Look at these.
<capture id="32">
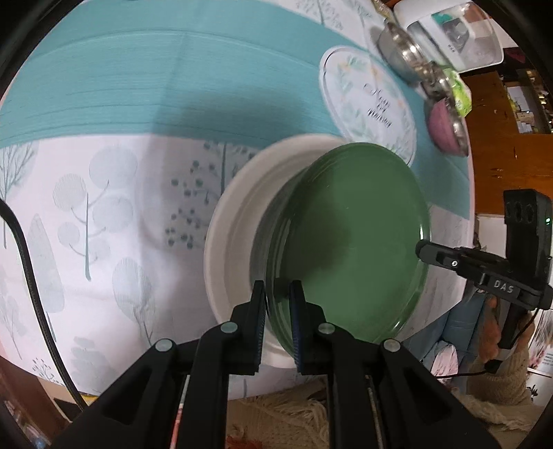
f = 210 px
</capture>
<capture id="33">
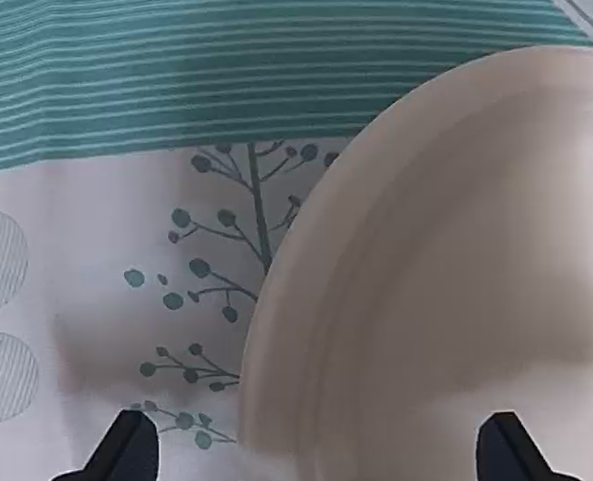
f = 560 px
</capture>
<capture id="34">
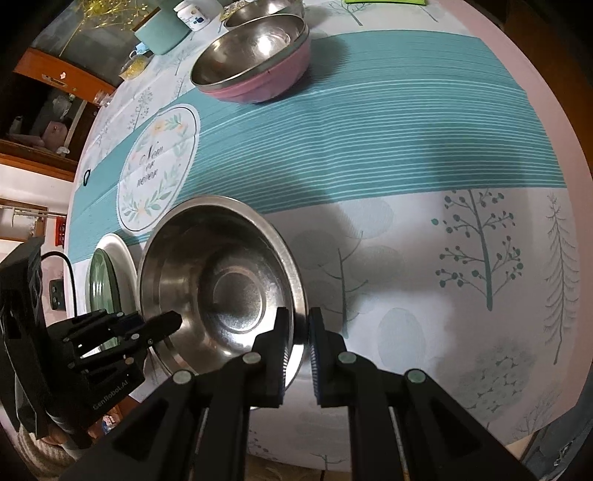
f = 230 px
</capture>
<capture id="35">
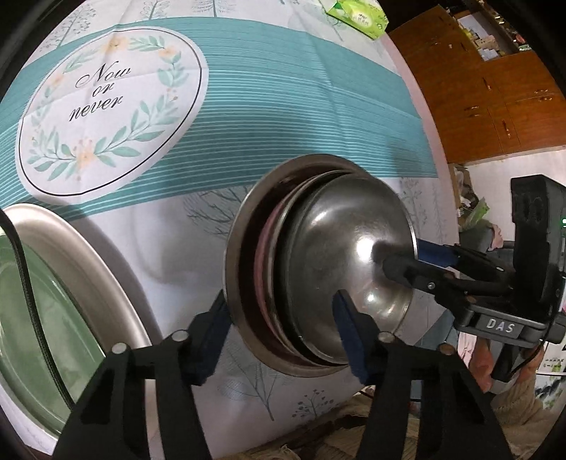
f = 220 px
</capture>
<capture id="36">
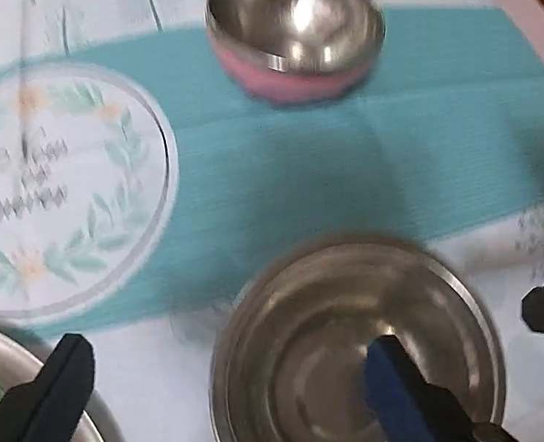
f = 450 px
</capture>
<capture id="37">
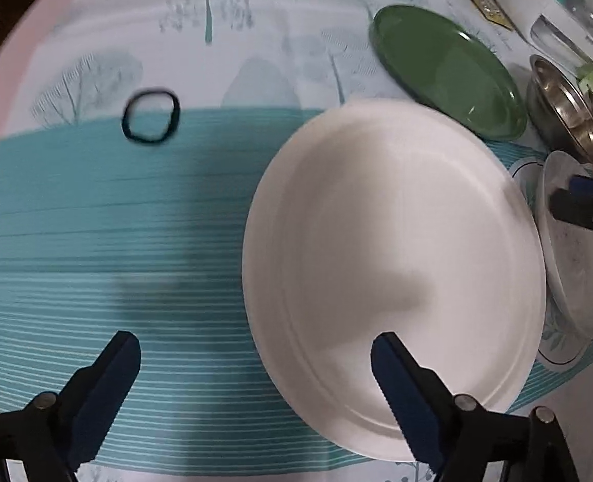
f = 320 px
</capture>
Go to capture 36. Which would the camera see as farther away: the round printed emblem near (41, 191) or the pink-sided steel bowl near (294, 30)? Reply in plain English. Of the round printed emblem near (41, 191) and the pink-sided steel bowl near (294, 30), the more remote from the camera is the pink-sided steel bowl.
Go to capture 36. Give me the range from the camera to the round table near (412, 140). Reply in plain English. Seen from the camera, the round table near (412, 140) lies at a depth of 0.320 metres.
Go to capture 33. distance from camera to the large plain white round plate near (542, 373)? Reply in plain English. The image puts the large plain white round plate near (542, 373) at a depth of 0.154 metres.
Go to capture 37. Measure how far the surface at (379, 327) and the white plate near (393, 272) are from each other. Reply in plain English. The real-world distance between the surface at (379, 327) and the white plate near (393, 272) is approximately 0.032 metres.
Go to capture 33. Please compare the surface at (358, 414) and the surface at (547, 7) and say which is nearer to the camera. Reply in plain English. Weighing the surface at (358, 414) against the surface at (547, 7) for camera distance, the nearer is the surface at (358, 414).
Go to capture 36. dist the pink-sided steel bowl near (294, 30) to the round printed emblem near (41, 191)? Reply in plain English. The distance of the pink-sided steel bowl near (294, 30) from the round printed emblem near (41, 191) is about 0.209 metres.
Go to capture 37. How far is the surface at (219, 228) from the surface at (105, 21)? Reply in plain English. Taking depth into account, the surface at (219, 228) and the surface at (105, 21) are 0.233 metres apart.
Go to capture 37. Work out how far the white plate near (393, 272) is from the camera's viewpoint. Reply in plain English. The white plate near (393, 272) lies at roughly 0.177 metres from the camera.
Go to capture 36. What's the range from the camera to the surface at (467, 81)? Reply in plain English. Along the camera's viewing axis, the surface at (467, 81) is 0.359 metres out.
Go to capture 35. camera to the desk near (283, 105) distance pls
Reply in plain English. The desk near (283, 105) is at a depth of 0.176 metres.
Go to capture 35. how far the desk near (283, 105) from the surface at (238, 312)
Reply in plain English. The real-world distance between the desk near (283, 105) and the surface at (238, 312) is approximately 0.178 metres.
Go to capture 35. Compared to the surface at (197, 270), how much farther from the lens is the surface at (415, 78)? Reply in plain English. Measured from the camera, the surface at (415, 78) sits behind the surface at (197, 270) by 0.980 metres.
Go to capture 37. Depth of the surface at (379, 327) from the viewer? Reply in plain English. The surface at (379, 327) sits 0.167 metres from the camera.
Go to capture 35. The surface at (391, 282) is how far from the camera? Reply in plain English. In camera coordinates, the surface at (391, 282) has a depth of 0.141 metres.
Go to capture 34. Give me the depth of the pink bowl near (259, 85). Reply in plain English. The z-distance from the camera to the pink bowl near (259, 85) is 0.145 metres.
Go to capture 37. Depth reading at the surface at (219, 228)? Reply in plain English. The distance between the lens and the surface at (219, 228) is 0.166 metres.
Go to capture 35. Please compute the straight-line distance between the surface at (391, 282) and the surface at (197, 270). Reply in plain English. The segment joining the surface at (391, 282) and the surface at (197, 270) has a length of 0.137 metres.
